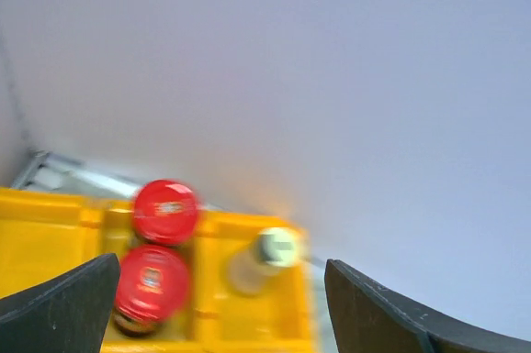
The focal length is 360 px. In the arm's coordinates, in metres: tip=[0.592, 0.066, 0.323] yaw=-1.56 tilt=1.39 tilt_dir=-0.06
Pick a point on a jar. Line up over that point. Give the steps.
Jar: pixel (164, 205)
Spot straight below the gripper: (148, 347)
Error right in the picture ~ -0.009 m, ignoring height (the point only appears right of the landing spot because of the viewpoint)
Error up in the picture ~ 0.114 m
Picture right, in the arm's axes = (cos(yaw), sin(yaw)) = (cos(-1.56), sin(-1.56)) = (0.011, -1.000)
Picture up, in the arm's axes = (-sin(yaw), cos(yaw)) = (1.000, 0.011)
Move = error right * picture right + error up * picture up = -0.009 * (0.011, -1.000) + 0.114 * (1.000, 0.011) = (0.114, 0.010) m
Goal = tip + move = (0.592, 0.066) + (0.114, 0.010) = (0.706, 0.076) m
Distance to move = sqrt(0.114**2 + 0.010**2) = 0.114 m
Lined up before the move (within 0.02 m)? 0.114 >= 0.02, so no
